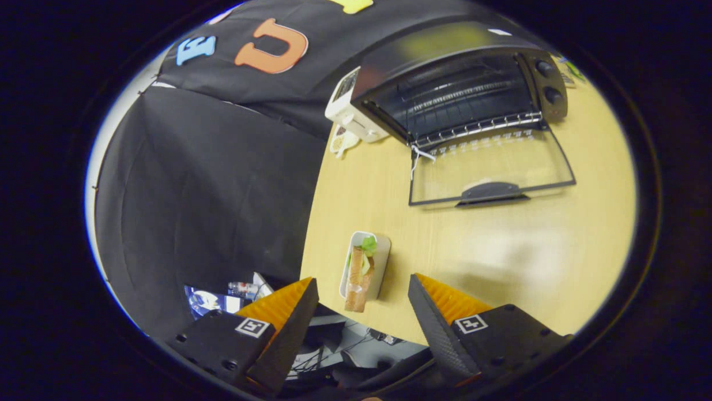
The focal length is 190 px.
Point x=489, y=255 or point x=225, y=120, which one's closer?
Point x=489, y=255.
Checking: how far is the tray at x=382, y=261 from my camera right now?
Approx. 0.321 metres.
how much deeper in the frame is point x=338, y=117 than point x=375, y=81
Approx. 0.171 metres.
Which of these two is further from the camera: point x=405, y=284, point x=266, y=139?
Point x=266, y=139.
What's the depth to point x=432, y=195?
Approx. 0.310 metres.
